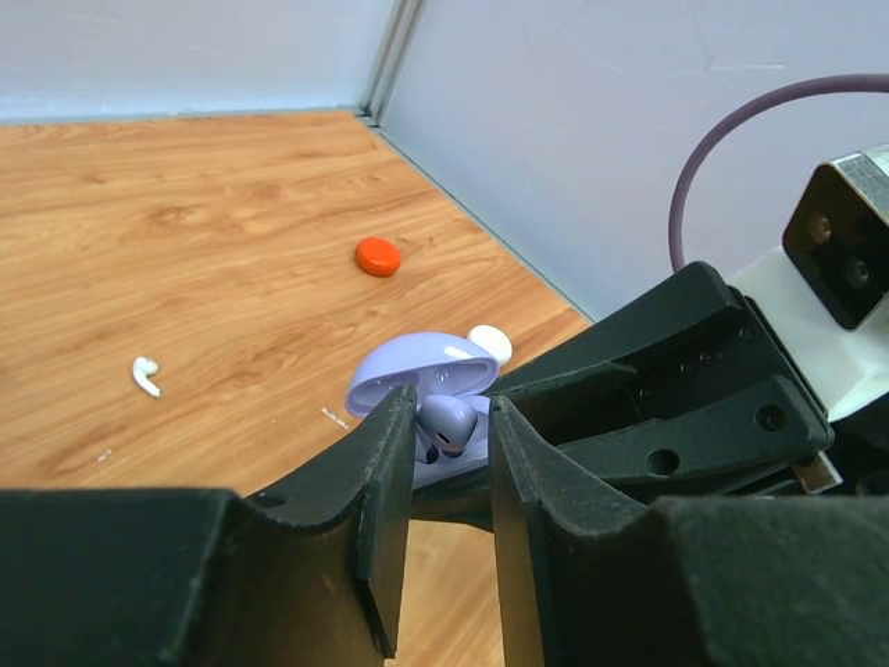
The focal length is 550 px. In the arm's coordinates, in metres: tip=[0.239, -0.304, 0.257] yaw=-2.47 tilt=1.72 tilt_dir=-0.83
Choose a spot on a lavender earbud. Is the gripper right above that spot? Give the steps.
Lavender earbud: at (449, 420)
Going straight down, the gripper lands at: (450, 405)
Error right in the image: about 0.000 m
Error up in the image: about -0.005 m
Image right, in the arm's axes = (cos(yaw), sin(yaw)) = (cos(-2.47), sin(-2.47)) = (-0.783, -0.622)
Image up, in the arm's axes = (-sin(yaw), cos(yaw)) = (0.622, -0.783)
Move = error right * image right + error up * image up = 0.000 * (-0.783, -0.622) + (-0.005) * (0.622, -0.783) = (-0.003, 0.004) m
Goal = tip + move = (0.239, -0.304) + (-0.003, 0.004) = (0.236, -0.300) m
Distance to move = sqrt((-0.003)^2 + 0.004^2) = 0.005 m
Lined up (within 0.02 m)? 0.005 < 0.02, so yes
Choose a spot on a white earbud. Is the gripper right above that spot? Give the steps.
White earbud: at (146, 367)
Going straight down, the gripper lands at: (450, 405)
Error right in the image: about -0.142 m
Error up in the image: about 0.172 m
Image right, in the arm's axes = (cos(yaw), sin(yaw)) = (cos(-2.47), sin(-2.47)) = (-0.783, -0.622)
Image up, in the arm's axes = (-sin(yaw), cos(yaw)) = (0.622, -0.783)
Move = error right * image right + error up * image up = -0.142 * (-0.783, -0.622) + 0.172 * (0.622, -0.783) = (0.218, -0.046) m
Goal = tip + move = (0.239, -0.304) + (0.218, -0.046) = (0.457, -0.350) m
Distance to move = sqrt(0.218^2 + (-0.046)^2) = 0.223 m
Lined up (within 0.02 m)? 0.223 >= 0.02, so no
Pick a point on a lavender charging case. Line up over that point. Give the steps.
Lavender charging case: at (436, 361)
Going straight down, the gripper lands at: (450, 405)
Error right in the image: about -0.007 m
Error up in the image: about 0.009 m
Image right, in the arm's axes = (cos(yaw), sin(yaw)) = (cos(-2.47), sin(-2.47)) = (-0.783, -0.622)
Image up, in the arm's axes = (-sin(yaw), cos(yaw)) = (0.622, -0.783)
Move = error right * image right + error up * image up = -0.007 * (-0.783, -0.622) + 0.009 * (0.622, -0.783) = (0.011, -0.003) m
Goal = tip + move = (0.239, -0.304) + (0.011, -0.003) = (0.250, -0.307) m
Distance to move = sqrt(0.011^2 + (-0.003)^2) = 0.011 m
Lined up to begin with (within 0.02 m)? 0.011 < 0.02, so yes
